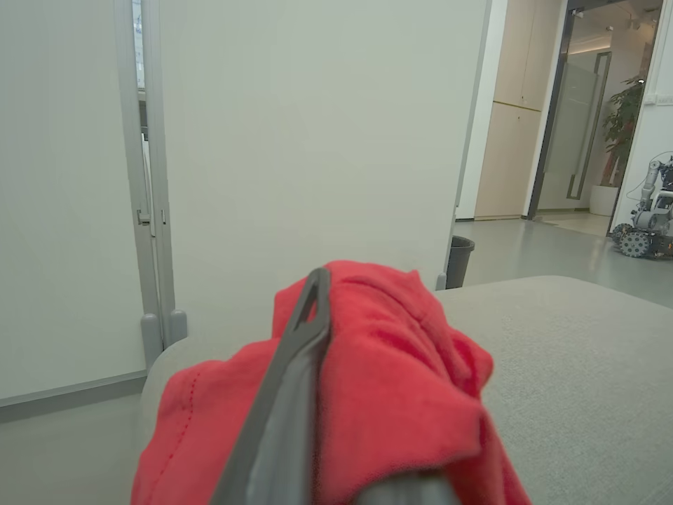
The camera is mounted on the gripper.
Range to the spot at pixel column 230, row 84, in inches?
around 31.6 in
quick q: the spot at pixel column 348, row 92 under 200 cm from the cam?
yes
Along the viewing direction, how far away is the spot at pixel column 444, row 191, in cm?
around 123.2 cm
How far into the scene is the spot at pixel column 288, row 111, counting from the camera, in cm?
around 88.7 cm
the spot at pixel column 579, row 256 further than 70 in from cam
yes
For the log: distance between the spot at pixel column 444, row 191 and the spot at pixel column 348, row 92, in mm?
around 501 mm
